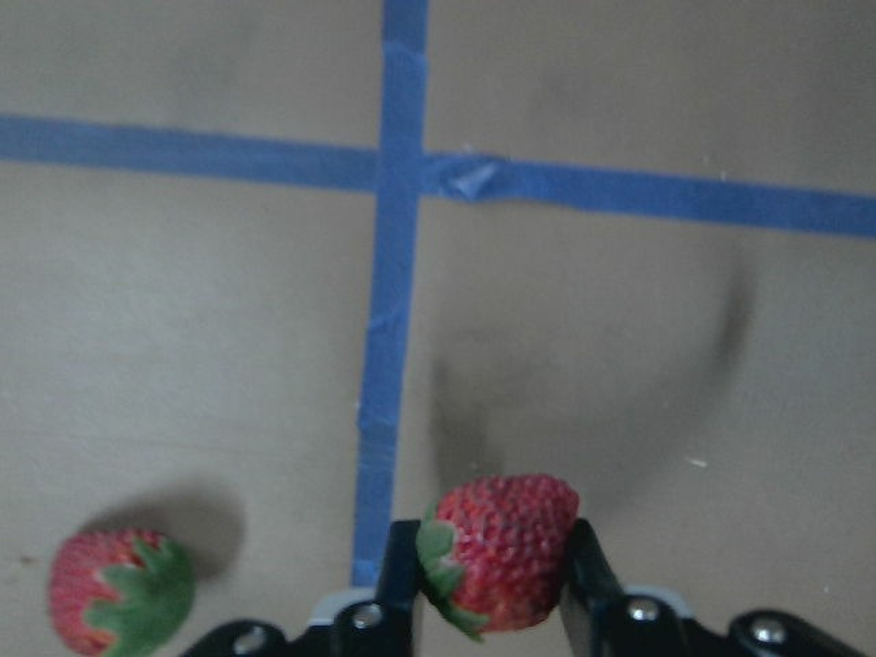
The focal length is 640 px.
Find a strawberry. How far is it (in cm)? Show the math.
Position in the image: (490, 544)
Edge pixels: (497, 477), (497, 630)
Size in the image = 630 − 477 = 153 px
True size ≈ 2.9 cm
Distance from the camera = focal length × true size / size in the image = 640 × 2.9 / 153 = 12.1 cm
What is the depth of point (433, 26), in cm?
14.4
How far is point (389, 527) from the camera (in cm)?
17.2
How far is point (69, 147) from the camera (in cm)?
14.8
